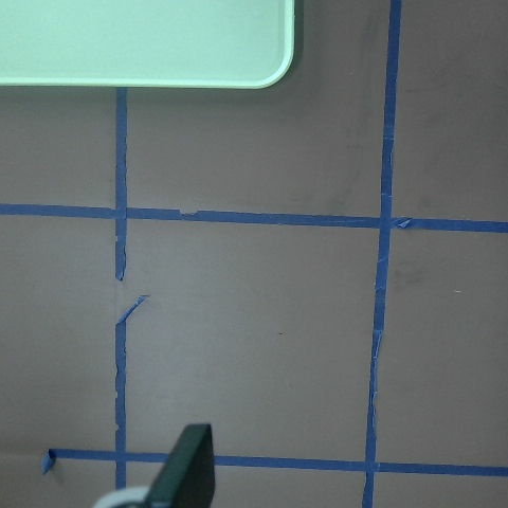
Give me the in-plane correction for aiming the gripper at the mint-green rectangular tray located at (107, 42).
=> 0.206 metres left / 0.217 metres up
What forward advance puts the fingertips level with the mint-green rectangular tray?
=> 0.296 metres
